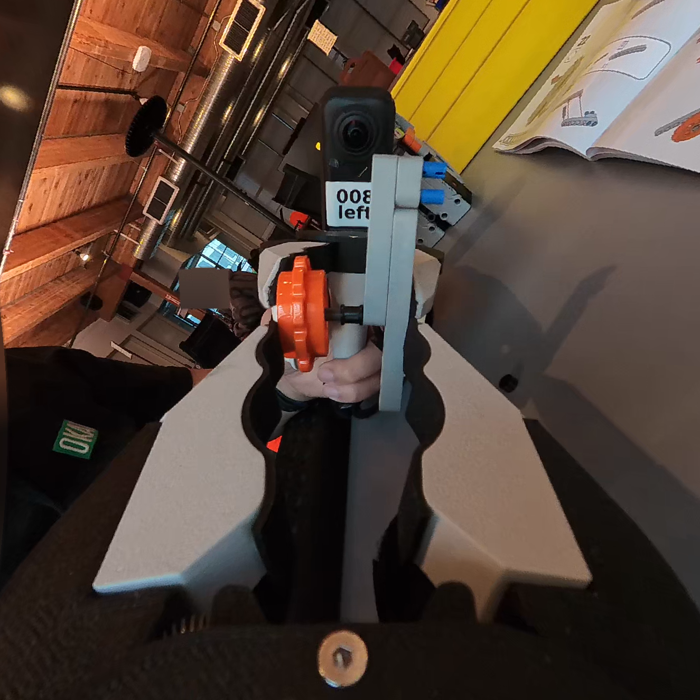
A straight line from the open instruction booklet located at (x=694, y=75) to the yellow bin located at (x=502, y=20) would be 26.8cm long.
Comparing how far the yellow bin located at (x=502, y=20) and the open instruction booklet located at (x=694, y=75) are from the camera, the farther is the yellow bin.
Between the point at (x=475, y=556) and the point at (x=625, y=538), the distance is 2.5cm.
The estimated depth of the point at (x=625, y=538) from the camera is 6.7cm.
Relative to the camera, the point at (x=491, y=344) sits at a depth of 21.9cm.
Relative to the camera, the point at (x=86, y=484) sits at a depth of 30.6cm.
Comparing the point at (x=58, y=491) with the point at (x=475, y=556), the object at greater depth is the point at (x=58, y=491).
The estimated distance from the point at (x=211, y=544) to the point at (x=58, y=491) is 29.4cm.
